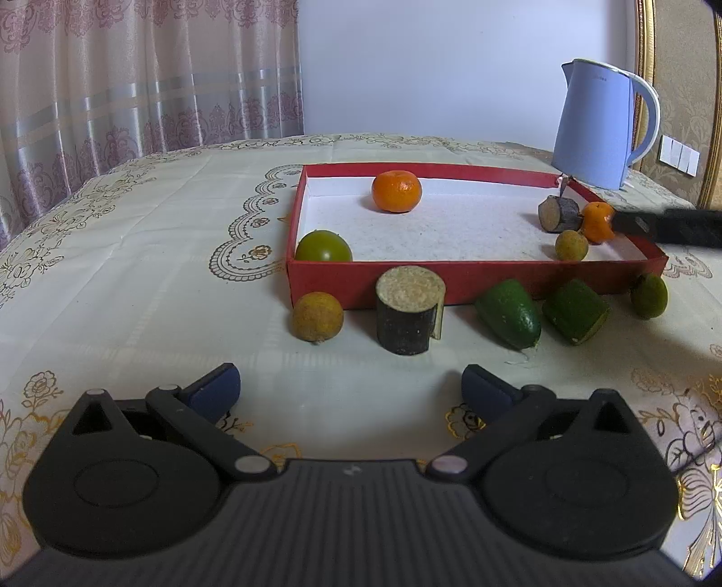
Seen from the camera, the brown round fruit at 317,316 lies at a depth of 7 inches.
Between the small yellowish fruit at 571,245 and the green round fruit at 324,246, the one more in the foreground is the green round fruit.
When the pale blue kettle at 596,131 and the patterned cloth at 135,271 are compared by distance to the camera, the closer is the patterned cloth.
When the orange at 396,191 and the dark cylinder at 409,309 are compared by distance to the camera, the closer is the dark cylinder.
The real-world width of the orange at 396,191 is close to 2 inches.
